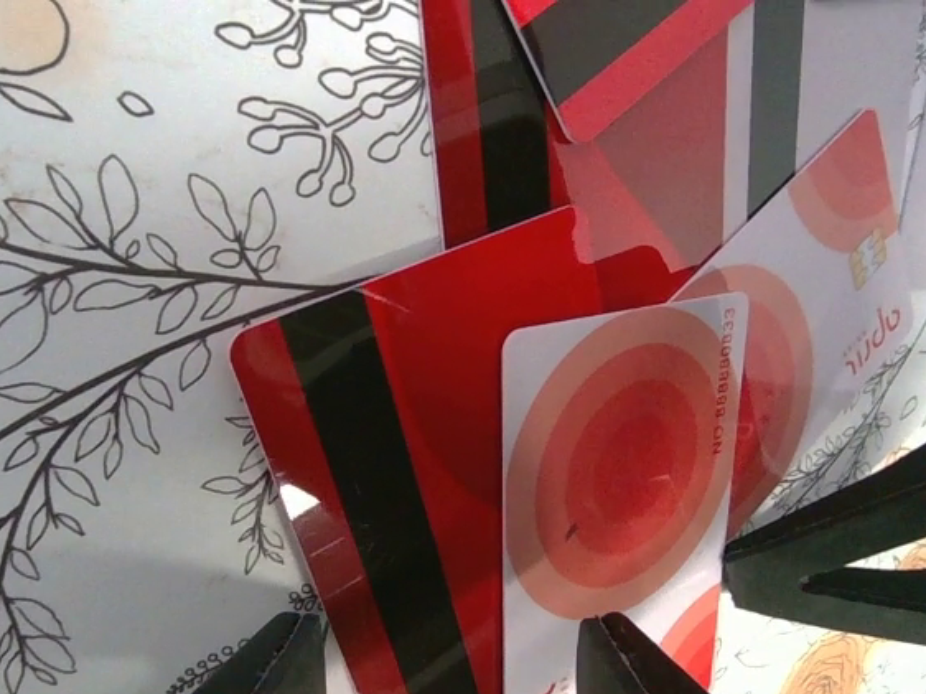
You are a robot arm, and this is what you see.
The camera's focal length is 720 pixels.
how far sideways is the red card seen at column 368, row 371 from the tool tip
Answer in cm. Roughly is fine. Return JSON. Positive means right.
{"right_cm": -1}
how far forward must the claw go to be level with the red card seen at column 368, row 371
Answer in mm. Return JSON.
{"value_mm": 12}
